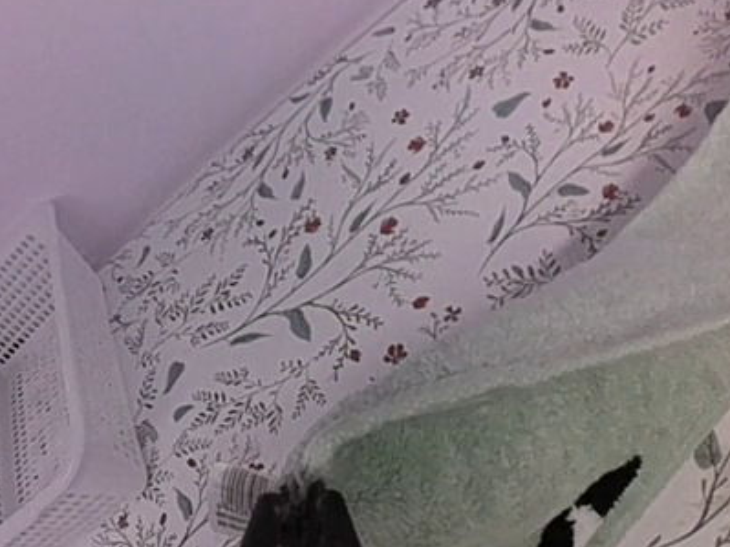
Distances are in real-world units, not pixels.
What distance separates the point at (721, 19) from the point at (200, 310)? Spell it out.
nineteen inches
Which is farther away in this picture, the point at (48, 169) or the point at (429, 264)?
the point at (48, 169)
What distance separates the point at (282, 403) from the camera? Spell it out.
seventeen inches
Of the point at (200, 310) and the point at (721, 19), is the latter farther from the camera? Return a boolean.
false
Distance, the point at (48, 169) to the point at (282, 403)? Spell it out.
fourteen inches
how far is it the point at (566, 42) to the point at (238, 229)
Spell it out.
thirteen inches
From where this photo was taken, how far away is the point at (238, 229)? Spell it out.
twenty-two inches
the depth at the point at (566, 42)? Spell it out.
eighteen inches
